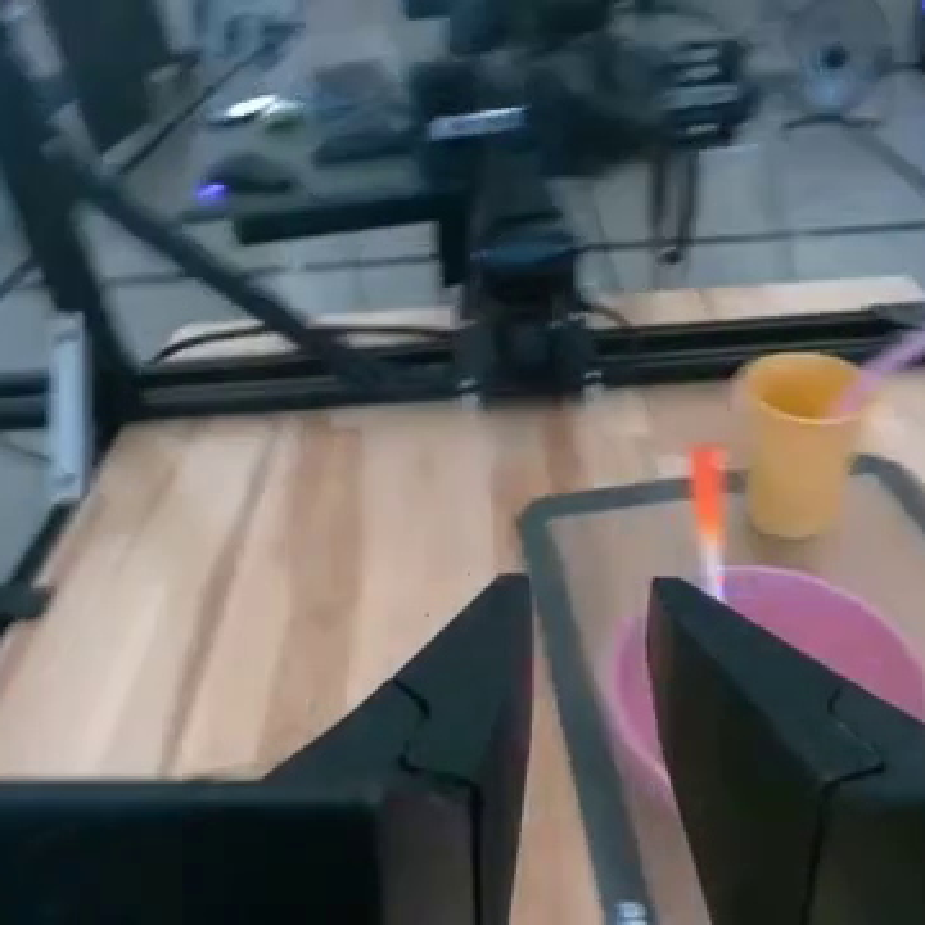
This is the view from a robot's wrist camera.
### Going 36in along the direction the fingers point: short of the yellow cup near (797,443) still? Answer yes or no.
No.

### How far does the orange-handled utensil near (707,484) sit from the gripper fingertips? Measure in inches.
I'd put it at 14.2in.

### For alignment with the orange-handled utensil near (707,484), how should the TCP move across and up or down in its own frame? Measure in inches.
The gripper should go 3.7in to the right and 4.4in down.

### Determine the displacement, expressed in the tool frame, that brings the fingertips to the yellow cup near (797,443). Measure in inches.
The hand-frame displacement from the fingertips to the yellow cup near (797,443) is 6.4in to the right, 4.3in down and 15.3in forward.

